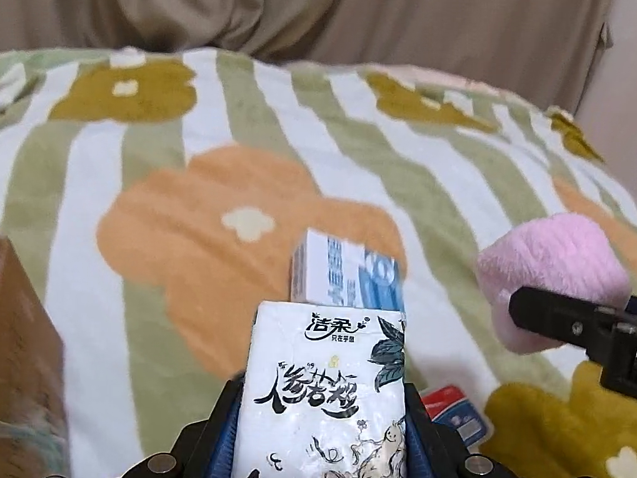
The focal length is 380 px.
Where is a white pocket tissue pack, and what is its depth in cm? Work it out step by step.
Position in the image: (319, 443)
Endpoints: (240, 404), (404, 415)
Apparent size = sqrt((404 - 240)**2 + (415 - 404)**2) = 164 px
True size ~ 4.5 cm
Depth = focal length * true size / apparent size = 380 * 4.5 / 164 = 10.4 cm
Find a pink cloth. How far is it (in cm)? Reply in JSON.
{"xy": [565, 254], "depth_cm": 14.6}
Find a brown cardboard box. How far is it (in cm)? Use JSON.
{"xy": [13, 390], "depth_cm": 12.6}
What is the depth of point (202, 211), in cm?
33.2
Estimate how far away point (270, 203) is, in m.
0.357
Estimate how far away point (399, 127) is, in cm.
53.4
